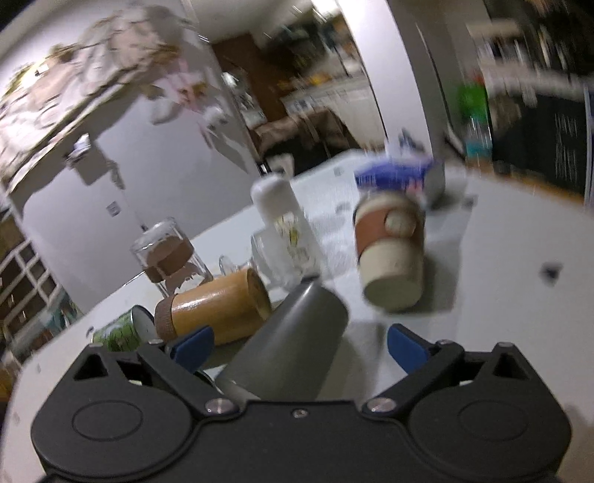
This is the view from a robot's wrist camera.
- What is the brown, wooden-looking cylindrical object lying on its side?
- It is a tumbler with a wood-like finish.
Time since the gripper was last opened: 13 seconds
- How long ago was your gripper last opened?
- My gripper was last opened 13 seconds ago.
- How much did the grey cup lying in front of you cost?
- I can't tell the grey cup's price from the photo.
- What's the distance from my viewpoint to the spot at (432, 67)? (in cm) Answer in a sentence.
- The depth of the spot at (432, 67) is 119.3 centimeters.
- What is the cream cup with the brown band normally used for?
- Holding drinks
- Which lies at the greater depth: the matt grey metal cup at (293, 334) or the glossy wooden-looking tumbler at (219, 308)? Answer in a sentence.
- Comparing how far the matt grey metal cup at (293, 334) and the glossy wooden-looking tumbler at (219, 308) are from the camera, the farther is the glossy wooden-looking tumbler.
